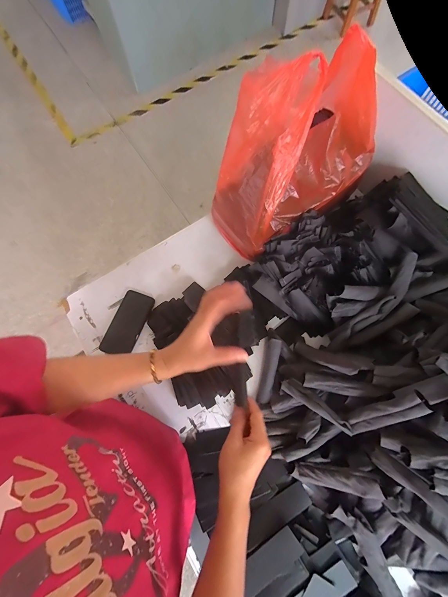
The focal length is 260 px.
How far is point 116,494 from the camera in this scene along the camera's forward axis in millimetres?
263

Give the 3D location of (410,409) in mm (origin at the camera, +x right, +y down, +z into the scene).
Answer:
(300, 179, 414)

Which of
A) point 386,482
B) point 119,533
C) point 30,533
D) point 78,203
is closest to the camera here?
point 30,533

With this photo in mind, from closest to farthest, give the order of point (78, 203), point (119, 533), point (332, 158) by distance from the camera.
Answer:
1. point (119, 533)
2. point (332, 158)
3. point (78, 203)

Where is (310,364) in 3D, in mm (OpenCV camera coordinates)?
(187, 142, 556)

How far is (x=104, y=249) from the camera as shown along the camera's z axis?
1.600 metres

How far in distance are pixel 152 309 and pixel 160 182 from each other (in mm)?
1310

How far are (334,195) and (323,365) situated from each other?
14.94 inches

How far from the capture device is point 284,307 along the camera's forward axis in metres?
0.659

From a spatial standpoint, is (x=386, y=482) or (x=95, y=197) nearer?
(x=386, y=482)

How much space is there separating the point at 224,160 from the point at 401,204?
0.373 m

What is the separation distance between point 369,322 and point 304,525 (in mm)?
424

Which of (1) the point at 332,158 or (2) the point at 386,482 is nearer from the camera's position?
(2) the point at 386,482

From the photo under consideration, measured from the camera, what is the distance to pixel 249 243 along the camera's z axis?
0.598 metres

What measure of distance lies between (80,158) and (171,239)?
60.72 inches

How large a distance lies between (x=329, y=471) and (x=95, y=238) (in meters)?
1.633

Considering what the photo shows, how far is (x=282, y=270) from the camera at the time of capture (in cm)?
58.4

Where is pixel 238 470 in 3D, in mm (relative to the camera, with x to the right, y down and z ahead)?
(20, 240, 360)

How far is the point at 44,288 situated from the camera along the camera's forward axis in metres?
1.544

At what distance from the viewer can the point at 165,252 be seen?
70.8cm

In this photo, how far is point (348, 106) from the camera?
457 mm

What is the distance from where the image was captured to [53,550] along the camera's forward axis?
186mm

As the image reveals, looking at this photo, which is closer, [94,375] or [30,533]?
[30,533]
